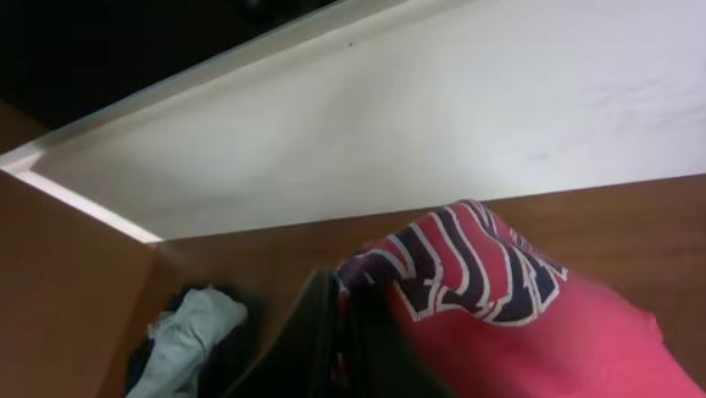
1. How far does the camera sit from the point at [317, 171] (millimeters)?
Roughly 669 mm.
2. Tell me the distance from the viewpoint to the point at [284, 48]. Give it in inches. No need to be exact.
About 18 in from the camera.
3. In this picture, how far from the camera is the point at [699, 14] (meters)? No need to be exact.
I'd say 0.36 m.
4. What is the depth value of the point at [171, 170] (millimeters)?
About 736 mm from the camera.
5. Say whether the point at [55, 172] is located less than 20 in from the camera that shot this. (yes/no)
no
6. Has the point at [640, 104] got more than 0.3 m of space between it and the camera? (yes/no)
yes
